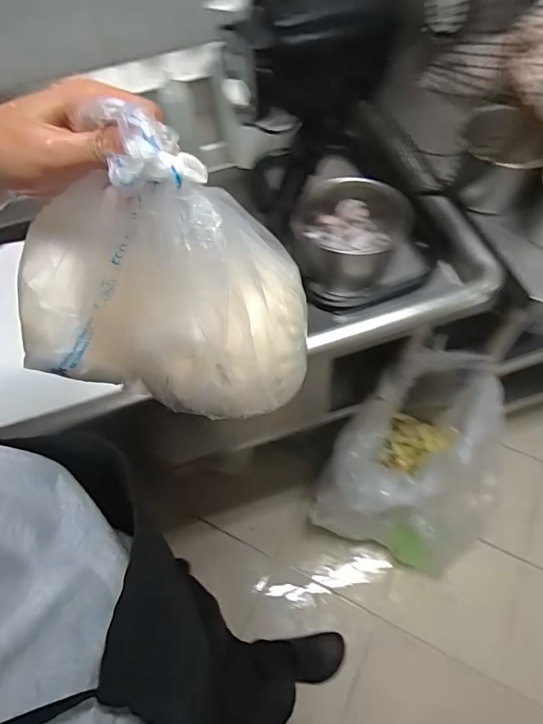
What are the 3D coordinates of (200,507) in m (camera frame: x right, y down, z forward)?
(-0.213, 0.436, 1.324)

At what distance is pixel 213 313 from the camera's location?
0.270 meters

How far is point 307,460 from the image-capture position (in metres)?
1.306

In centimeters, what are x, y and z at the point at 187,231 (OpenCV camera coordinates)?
(-4.6, -7.2, 24.4)

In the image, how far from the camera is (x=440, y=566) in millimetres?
1098

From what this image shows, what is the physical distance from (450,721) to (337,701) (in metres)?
0.260

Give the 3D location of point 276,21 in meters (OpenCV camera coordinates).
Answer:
(0.005, -0.351, 0.455)

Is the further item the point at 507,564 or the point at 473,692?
the point at 507,564

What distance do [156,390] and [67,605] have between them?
0.510 feet

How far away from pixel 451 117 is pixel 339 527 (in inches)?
39.51

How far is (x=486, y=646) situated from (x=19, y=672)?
1.226 meters

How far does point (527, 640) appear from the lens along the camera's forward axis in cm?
107.7

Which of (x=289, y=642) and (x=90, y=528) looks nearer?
(x=90, y=528)

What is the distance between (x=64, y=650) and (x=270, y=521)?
1.116 m

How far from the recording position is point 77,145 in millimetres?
228

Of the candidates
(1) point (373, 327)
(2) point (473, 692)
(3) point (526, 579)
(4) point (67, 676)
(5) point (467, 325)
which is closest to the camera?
(4) point (67, 676)

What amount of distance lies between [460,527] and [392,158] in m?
0.833

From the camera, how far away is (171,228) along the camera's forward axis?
242mm

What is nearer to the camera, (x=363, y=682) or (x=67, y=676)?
(x=67, y=676)

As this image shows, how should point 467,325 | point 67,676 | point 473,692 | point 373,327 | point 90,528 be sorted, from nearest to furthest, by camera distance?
point 67,676
point 90,528
point 373,327
point 467,325
point 473,692

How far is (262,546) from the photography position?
1.264 m

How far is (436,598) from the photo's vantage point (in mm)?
1148

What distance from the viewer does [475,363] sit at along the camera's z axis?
0.832 metres
